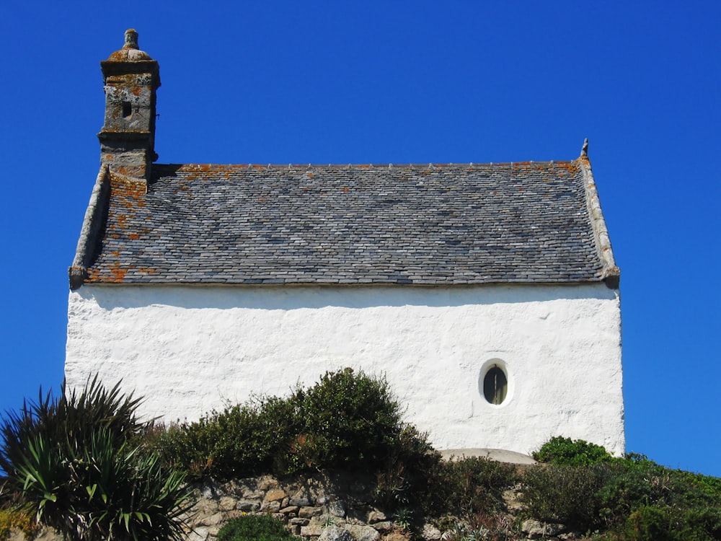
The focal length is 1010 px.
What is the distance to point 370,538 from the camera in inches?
708

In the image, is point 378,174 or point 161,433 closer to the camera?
point 161,433

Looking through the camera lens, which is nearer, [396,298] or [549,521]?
[549,521]

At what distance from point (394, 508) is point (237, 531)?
298cm

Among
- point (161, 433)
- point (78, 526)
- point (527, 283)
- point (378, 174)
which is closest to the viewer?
point (78, 526)

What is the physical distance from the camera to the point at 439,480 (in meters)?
19.1

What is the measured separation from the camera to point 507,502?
18969mm

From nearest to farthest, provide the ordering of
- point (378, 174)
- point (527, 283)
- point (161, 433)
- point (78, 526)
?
point (78, 526) → point (161, 433) → point (527, 283) → point (378, 174)

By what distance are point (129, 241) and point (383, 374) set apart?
23.8 ft

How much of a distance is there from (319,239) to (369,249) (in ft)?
4.43

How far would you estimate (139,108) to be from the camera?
2814cm

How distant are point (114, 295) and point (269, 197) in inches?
220

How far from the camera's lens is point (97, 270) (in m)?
23.6

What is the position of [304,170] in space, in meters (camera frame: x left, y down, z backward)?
(1.58, -2.82, -28.48)

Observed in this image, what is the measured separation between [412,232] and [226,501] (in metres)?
9.45

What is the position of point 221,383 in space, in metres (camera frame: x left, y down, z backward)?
(3.15, 2.56, -22.88)

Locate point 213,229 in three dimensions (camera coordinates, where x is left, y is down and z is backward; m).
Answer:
(3.75, -1.04, -25.61)

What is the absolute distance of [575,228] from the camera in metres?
25.2

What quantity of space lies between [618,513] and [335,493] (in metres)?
5.15

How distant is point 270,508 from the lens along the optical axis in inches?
725

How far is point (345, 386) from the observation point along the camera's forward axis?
63.9 ft

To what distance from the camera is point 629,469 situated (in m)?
19.9

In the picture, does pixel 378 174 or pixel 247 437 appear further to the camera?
pixel 378 174
